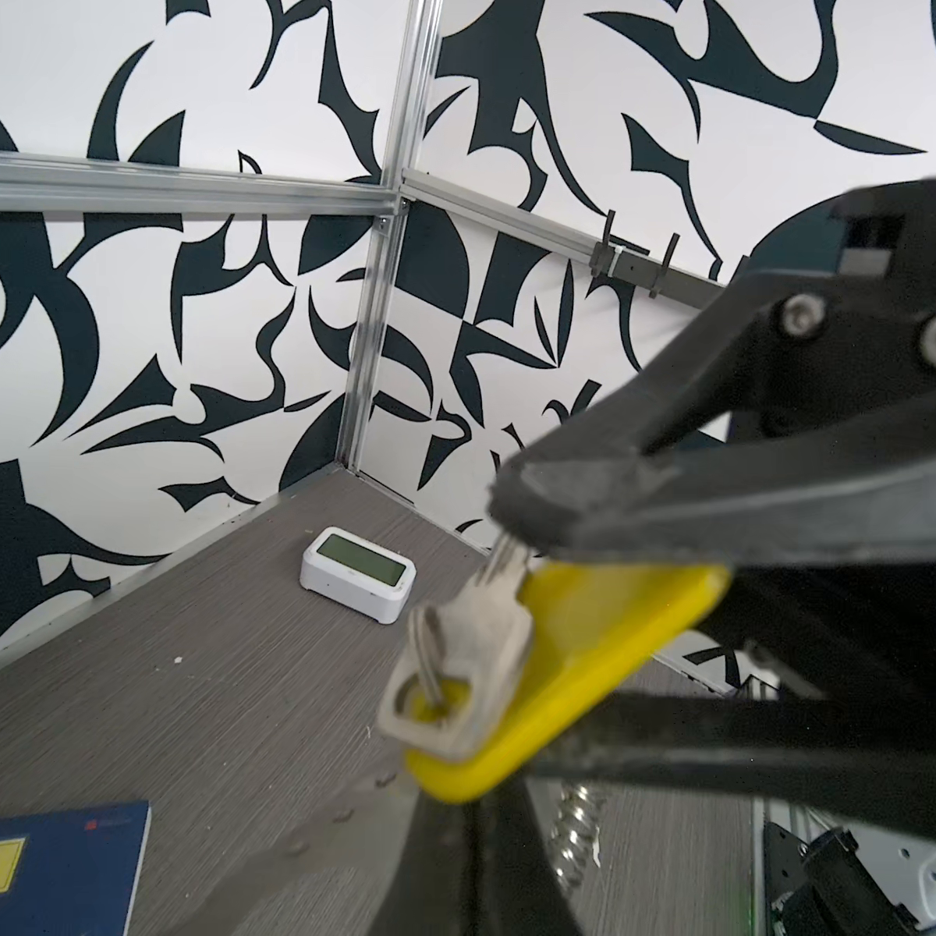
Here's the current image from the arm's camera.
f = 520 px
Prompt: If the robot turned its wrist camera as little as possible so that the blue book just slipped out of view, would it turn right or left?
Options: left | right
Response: right

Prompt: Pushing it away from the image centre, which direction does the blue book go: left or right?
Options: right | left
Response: left

